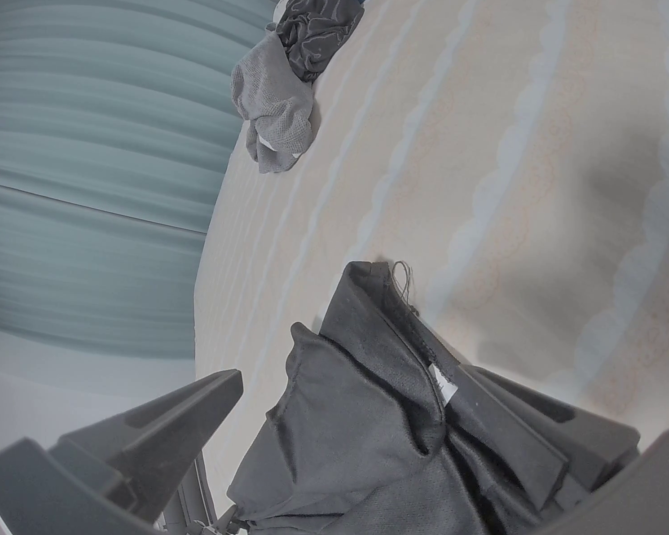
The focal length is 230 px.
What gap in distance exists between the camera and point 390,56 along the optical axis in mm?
172

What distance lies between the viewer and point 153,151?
1.05 meters

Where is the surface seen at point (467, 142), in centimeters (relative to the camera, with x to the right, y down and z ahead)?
(7.6, -7.2, 11.1)

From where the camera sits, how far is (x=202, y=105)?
102.7 centimetres

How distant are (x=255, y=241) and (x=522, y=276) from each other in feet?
1.25

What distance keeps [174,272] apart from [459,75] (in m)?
1.94

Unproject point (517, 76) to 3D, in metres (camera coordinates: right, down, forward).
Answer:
(0.102, -0.107, 0.084)

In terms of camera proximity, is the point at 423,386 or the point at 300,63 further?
the point at 300,63

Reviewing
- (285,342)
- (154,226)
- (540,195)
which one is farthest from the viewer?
(154,226)

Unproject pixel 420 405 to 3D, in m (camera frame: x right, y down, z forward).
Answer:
(0.043, 0.071, 0.105)

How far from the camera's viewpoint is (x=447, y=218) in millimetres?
119

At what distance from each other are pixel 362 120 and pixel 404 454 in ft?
0.84

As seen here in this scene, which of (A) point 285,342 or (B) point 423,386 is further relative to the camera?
(A) point 285,342

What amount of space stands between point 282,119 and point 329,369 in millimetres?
280

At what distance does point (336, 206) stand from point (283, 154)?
6.22 inches

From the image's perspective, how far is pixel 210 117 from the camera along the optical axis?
108.6 centimetres

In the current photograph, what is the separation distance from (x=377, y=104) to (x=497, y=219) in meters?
0.15

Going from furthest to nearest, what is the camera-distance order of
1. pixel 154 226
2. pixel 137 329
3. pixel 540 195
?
1. pixel 137 329
2. pixel 154 226
3. pixel 540 195

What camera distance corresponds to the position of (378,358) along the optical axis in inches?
5.11

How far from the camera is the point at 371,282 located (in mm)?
142

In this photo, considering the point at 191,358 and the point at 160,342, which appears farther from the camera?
the point at 191,358

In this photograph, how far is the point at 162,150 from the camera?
107.1 centimetres

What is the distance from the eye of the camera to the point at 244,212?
506mm
